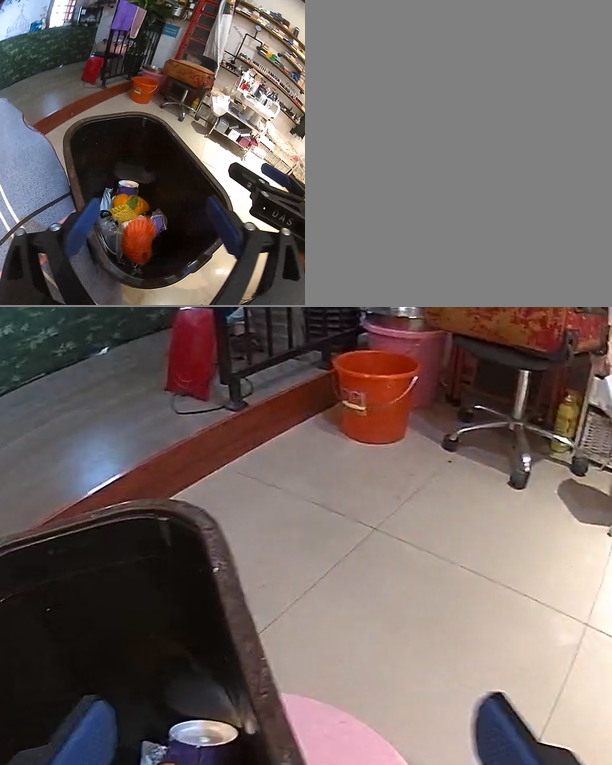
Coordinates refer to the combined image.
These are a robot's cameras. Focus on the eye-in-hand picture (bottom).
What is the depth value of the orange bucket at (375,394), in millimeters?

1456

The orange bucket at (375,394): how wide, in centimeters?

24.0

